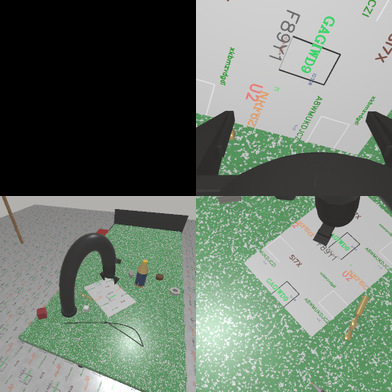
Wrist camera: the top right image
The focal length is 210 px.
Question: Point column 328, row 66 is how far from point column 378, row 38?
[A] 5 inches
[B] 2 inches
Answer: [B]

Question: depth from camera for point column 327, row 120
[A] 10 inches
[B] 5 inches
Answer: [A]

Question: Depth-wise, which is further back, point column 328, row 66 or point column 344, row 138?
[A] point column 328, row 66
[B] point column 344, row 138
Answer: [B]

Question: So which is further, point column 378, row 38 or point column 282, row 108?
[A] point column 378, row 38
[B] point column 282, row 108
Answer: [B]

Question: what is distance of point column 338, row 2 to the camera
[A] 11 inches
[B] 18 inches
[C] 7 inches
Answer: [C]

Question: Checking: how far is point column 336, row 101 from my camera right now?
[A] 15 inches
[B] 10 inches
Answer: [B]

